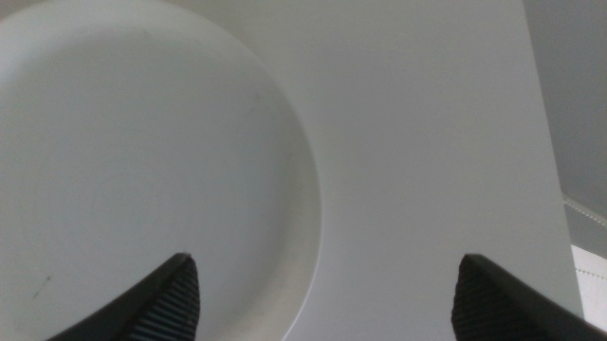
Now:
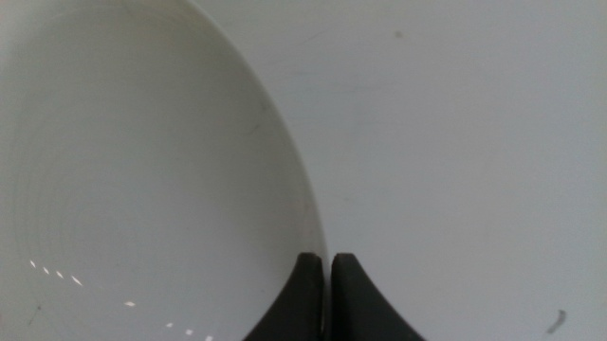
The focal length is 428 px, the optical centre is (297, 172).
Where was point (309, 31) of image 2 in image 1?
out of view
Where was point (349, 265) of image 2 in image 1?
on the gripper
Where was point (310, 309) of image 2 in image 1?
on the gripper
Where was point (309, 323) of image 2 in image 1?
on the gripper
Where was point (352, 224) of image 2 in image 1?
out of view
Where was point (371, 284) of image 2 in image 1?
on the gripper
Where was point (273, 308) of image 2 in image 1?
on the gripper
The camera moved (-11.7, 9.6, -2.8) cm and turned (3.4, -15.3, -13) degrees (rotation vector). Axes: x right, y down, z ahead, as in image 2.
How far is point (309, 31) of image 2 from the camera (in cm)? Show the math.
Match in image 1: out of view, so can't triangulate
Depth by eye ≈ 27.8 cm
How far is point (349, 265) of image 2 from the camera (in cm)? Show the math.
Match in image 1: it moves with the camera, so can't triangulate
Depth by eye ≈ 10.7 cm
